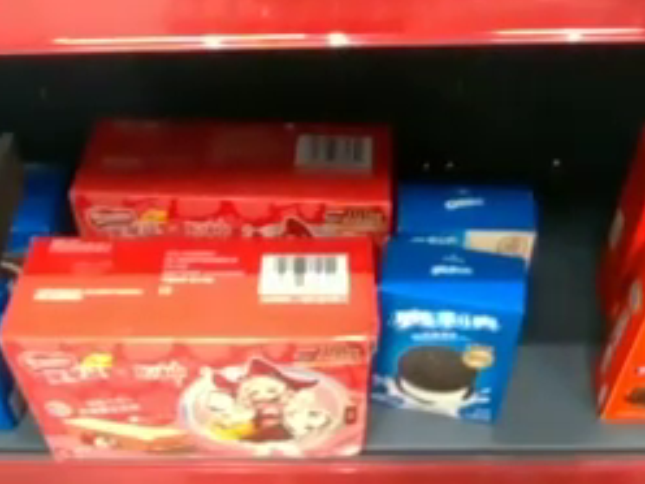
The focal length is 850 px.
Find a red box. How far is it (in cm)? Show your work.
Position in the image: (188, 344)
Endpoints: (3, 348), (373, 348)
Span in the image = 373 - 3 = 370 px
True span: about 23.8 cm
Distance = focal length * true span / span in the image = 850 * 23.8 / 370 = 54.7 cm
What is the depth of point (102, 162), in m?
0.644
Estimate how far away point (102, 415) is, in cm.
59.4
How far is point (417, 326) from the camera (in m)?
0.585
